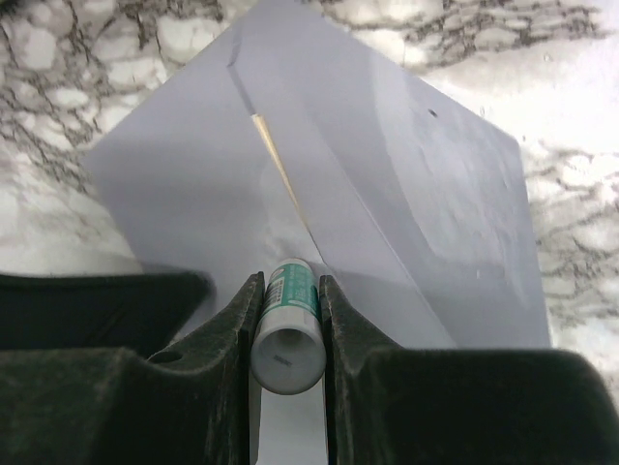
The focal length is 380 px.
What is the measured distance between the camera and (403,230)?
159 millimetres

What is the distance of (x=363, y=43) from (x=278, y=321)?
0.120 metres

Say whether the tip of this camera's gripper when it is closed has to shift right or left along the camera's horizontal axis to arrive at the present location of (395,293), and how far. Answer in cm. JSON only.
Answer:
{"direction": "right", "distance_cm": 4.1}

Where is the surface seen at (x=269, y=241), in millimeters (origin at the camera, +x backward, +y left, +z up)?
(-173, 20, -3)

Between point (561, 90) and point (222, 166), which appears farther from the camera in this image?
point (222, 166)

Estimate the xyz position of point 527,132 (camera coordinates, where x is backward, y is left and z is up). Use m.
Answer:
(-0.144, -0.082, 0.039)

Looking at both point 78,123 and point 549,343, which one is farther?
point 78,123

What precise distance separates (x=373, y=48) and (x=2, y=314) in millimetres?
166

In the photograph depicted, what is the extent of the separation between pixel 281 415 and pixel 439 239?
0.108 metres

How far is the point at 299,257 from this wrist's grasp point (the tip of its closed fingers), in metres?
0.023

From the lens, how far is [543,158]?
143 mm

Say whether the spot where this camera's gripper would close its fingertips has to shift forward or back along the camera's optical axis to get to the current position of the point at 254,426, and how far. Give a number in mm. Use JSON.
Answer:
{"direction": "back", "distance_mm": 42}

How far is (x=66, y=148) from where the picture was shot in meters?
0.197

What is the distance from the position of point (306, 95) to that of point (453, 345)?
0.403 ft

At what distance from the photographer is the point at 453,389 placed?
0.105ft

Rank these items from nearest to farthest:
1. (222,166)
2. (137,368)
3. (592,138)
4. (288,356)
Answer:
(137,368)
(288,356)
(592,138)
(222,166)

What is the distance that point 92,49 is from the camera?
189 mm

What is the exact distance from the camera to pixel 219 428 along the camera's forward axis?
0.069m

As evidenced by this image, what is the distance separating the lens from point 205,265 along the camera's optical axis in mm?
182

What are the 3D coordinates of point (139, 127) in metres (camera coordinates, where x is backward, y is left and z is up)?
(-0.185, 0.085, 0.053)

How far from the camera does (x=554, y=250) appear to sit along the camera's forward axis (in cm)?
14.5

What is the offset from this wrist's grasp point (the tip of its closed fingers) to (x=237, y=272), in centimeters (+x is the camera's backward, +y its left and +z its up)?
(-2.9, 2.9, 0.2)

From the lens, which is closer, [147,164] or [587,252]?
[587,252]

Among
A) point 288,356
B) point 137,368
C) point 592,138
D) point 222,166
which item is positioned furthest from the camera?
point 222,166

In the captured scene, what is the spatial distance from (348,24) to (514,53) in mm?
66

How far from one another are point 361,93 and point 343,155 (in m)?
0.026

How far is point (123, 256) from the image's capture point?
19.3 cm
